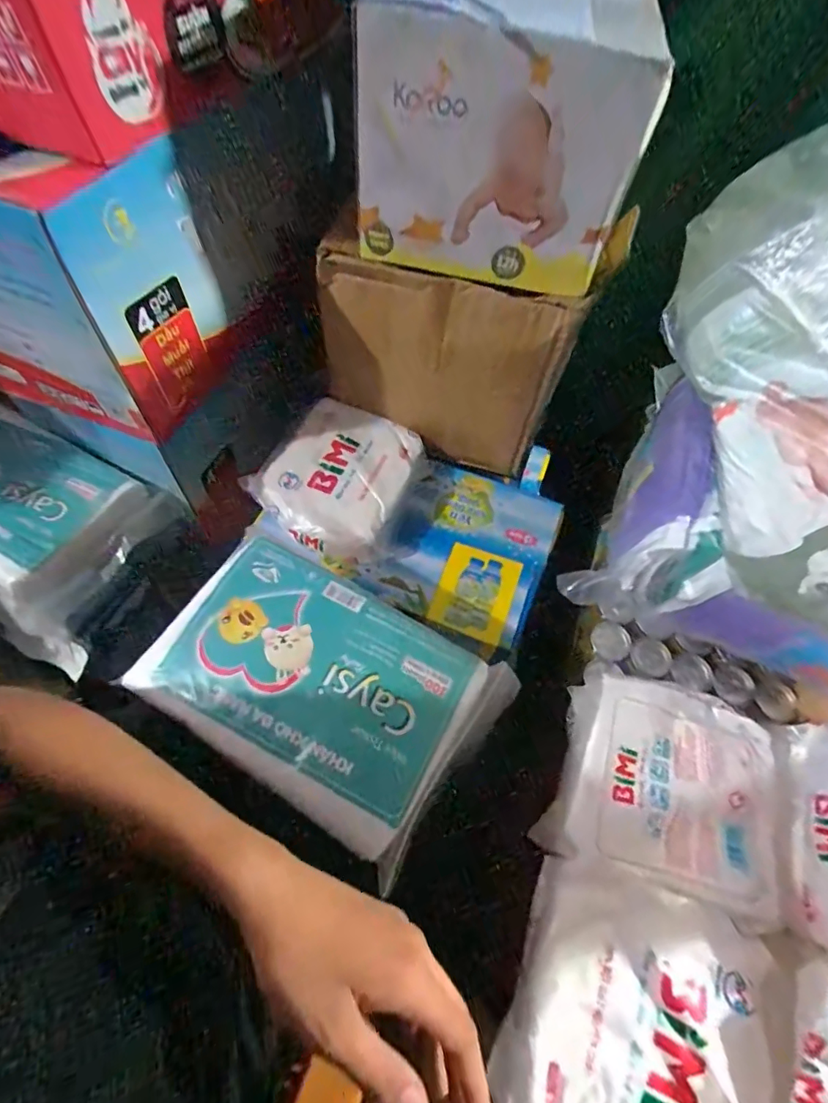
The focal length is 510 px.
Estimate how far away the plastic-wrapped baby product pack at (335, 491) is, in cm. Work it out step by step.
Opposite edges: (384, 418), (313, 554)
Physical size ≈ 20.4 cm
Size in pixels = √((384 - 313)² + (554 - 418)²) = 153 px
Depth = focal length · physical size / size in pixels = 510 · 20.4 / 153 = 68.0 cm
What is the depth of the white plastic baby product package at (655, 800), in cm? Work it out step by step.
Opposite edges: (529, 831), (782, 922)
Physical size ≈ 25.1 cm
Size in pixels = √((782 - 529)² + (922 - 831)²) = 269 px
Depth = focal length · physical size / size in pixels = 510 · 25.1 / 269 = 47.6 cm
